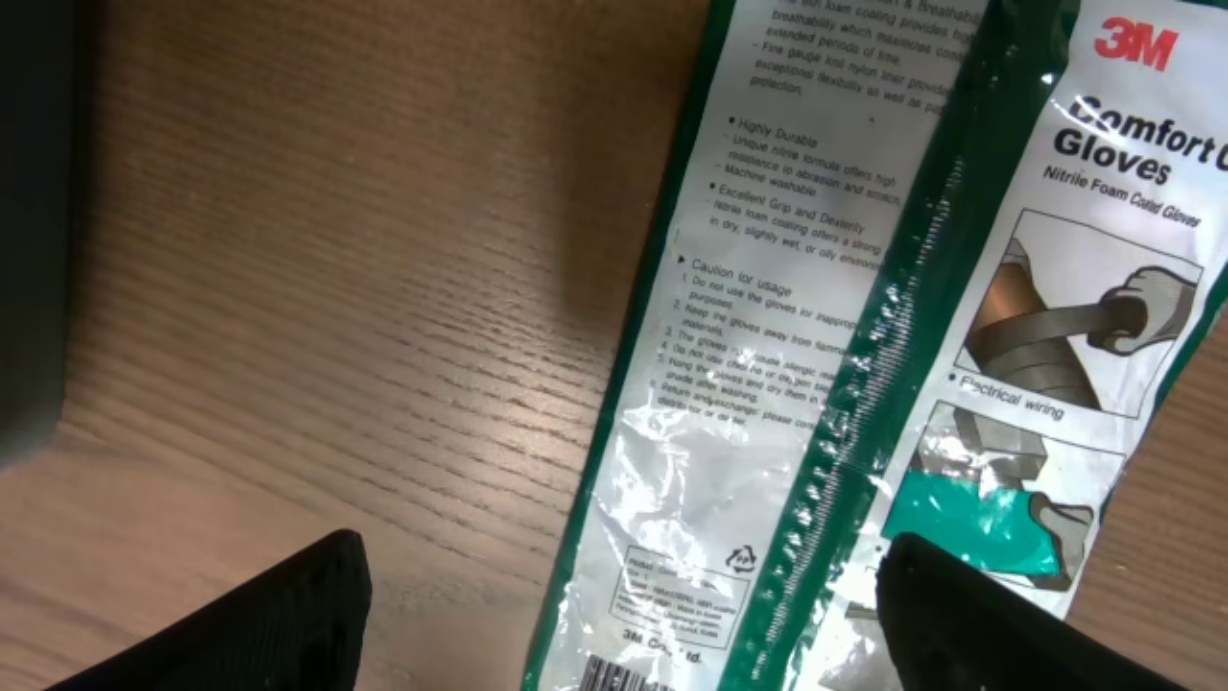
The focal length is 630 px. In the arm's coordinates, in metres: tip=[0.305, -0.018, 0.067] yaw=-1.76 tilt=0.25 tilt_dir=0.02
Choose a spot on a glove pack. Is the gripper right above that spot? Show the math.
Glove pack: pixel (827, 386)
Where the gripper would land: (630, 423)
Gap right in the picture ≈ 0.049 m
Gap up in the picture ≈ 0.012 m
Picture right, in the arm's axes = (cos(yaw), sin(yaw)) = (cos(-1.76), sin(-1.76)) = (-0.188, -0.982)
Picture up, in the arm's axes = (-sin(yaw), cos(yaw)) = (0.982, -0.188)
Move = gap right × picture right + gap up × picture up = 0.049 × (-0.188, -0.982) + 0.012 × (0.982, -0.188) = (0.003, -0.050) m
Target = tip + move = (0.305, -0.018) + (0.003, -0.050) = (0.308, -0.068) m
Length of the move = √(0.003² + (-0.050)²) = 0.050 m
Lined up (within 0.02 m)? 0.050 ≥ 0.02, so no
